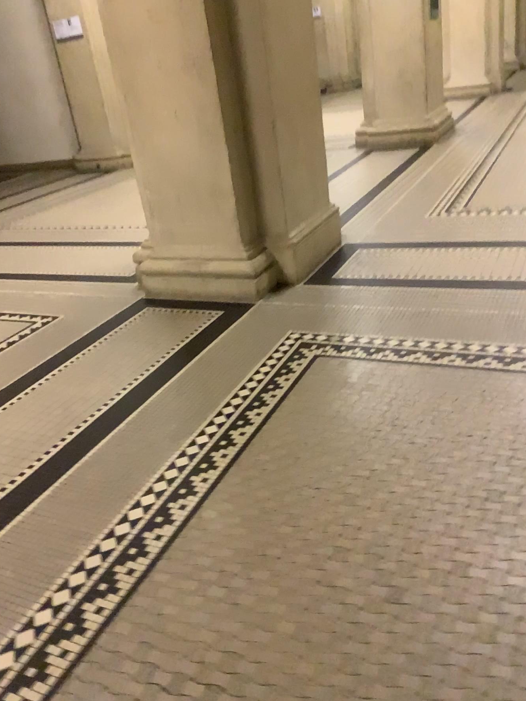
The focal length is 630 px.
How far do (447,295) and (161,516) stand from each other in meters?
1.74

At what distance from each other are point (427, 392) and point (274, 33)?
1891mm

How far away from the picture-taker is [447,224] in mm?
3852

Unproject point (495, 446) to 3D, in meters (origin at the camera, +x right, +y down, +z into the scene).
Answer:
(0.67, 0.28, 1.84)

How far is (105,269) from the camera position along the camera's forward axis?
4.15m

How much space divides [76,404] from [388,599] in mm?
1482

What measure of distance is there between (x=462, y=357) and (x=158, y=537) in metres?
1.28

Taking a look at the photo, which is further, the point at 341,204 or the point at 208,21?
the point at 341,204

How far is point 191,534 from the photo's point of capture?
5.54 feet

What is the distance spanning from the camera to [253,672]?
1.28 metres

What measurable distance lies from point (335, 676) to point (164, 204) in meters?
2.53

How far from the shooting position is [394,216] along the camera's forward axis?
166 inches

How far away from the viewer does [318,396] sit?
224cm

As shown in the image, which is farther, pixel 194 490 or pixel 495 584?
pixel 194 490

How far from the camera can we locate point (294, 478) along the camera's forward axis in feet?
6.03

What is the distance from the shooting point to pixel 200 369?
2576 mm

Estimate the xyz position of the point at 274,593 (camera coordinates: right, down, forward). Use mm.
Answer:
(25, 561, 1463)

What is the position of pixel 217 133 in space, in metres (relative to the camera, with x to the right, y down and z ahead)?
(-0.21, -1.03, 2.95)

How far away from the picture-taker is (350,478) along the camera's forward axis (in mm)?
1802

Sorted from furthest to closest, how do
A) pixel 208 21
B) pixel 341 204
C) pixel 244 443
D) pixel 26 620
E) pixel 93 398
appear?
pixel 341 204 → pixel 208 21 → pixel 93 398 → pixel 244 443 → pixel 26 620

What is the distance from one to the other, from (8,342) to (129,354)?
0.78m

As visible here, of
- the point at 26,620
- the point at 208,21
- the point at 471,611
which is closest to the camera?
the point at 471,611

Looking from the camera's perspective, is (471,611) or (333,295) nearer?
(471,611)
